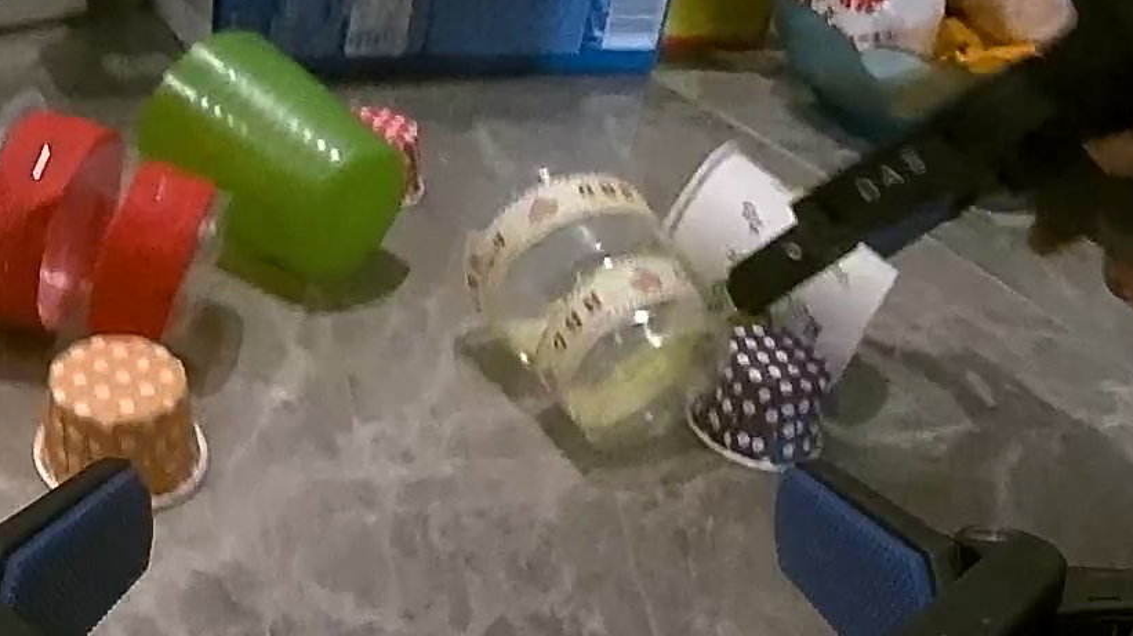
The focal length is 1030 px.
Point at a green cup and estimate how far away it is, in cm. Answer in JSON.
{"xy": [311, 181], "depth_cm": 33.8}
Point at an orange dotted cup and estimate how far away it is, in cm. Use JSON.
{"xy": [119, 399], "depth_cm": 24.7}
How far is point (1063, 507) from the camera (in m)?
0.314
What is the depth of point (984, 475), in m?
0.325
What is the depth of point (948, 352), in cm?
40.1
